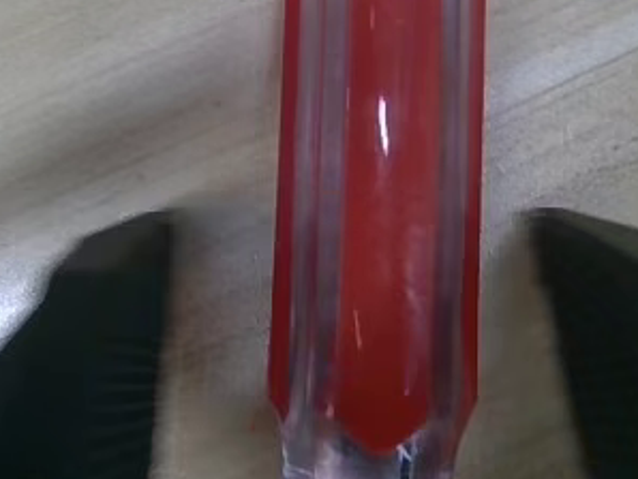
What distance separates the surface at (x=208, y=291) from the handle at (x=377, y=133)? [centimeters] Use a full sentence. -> The surface at (x=208, y=291) and the handle at (x=377, y=133) are 3.3 cm apart.
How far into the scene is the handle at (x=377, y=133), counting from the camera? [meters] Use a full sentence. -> Seen from the camera, the handle at (x=377, y=133) lies at a depth of 0.088 m.
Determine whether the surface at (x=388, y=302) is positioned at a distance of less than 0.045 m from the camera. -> No
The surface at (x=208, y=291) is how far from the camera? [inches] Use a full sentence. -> The surface at (x=208, y=291) appears at a camera distance of 4.3 in.
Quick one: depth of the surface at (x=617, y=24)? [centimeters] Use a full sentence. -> Seen from the camera, the surface at (x=617, y=24) lies at a depth of 10.9 cm.
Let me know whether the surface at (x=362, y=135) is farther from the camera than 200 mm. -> No
